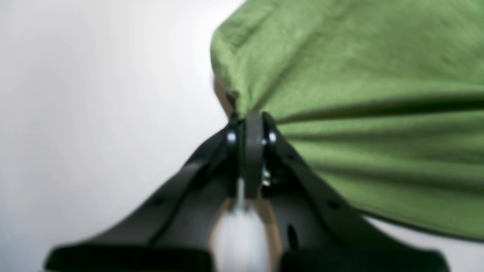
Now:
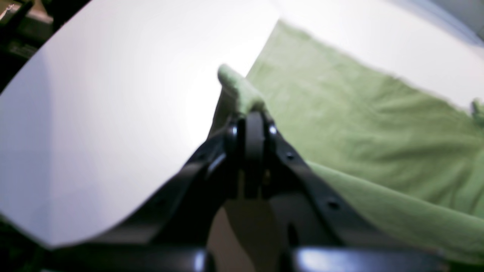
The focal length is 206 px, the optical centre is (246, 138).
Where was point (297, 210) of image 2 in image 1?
on the gripper
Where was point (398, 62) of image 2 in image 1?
out of view
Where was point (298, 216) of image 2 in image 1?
on the gripper
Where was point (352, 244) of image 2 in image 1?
on the gripper
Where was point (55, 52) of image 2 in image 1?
out of view
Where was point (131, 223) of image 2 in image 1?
on the gripper
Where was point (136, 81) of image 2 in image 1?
out of view
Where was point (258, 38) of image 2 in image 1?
out of view
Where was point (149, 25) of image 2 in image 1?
out of view
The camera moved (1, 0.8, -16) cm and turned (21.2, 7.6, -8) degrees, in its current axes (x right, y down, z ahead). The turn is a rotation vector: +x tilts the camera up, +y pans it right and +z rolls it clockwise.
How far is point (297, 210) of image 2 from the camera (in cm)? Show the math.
Match in image 1: it moves with the camera, so can't triangulate
Depth by eye ≈ 7.3 cm
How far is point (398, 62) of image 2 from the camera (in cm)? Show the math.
Match in image 1: out of view, so can't triangulate
Depth by eye ≈ 38.2 cm
